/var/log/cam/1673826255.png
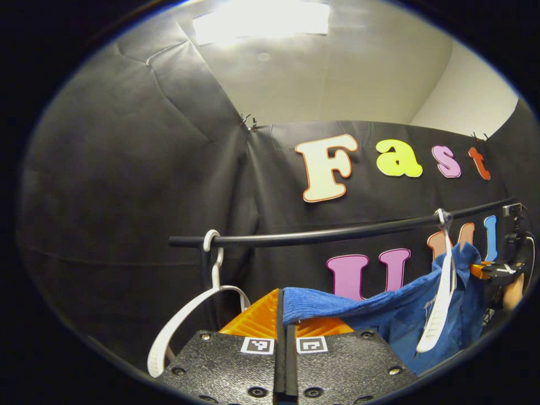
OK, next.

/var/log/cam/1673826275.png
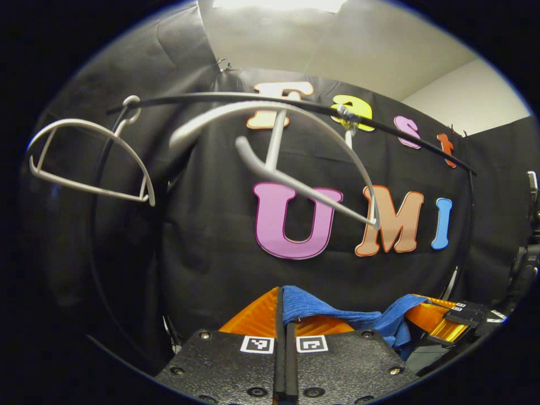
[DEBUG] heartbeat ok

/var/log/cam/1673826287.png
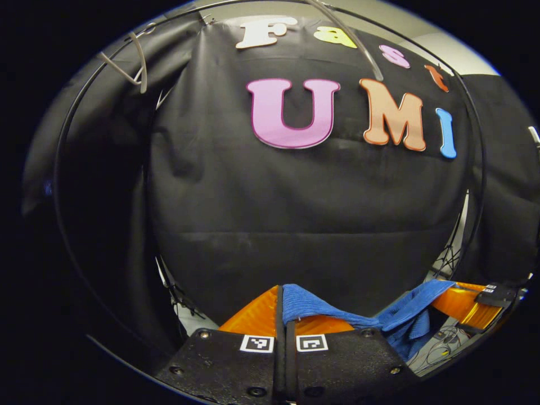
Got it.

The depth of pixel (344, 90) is 45.7 centimeters.
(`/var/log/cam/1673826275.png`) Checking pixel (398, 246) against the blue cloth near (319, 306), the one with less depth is the blue cloth near (319, 306).
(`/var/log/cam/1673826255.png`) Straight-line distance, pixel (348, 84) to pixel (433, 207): 171.0 centimeters.
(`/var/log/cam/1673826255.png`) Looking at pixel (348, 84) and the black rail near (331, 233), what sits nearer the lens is the black rail near (331, 233).
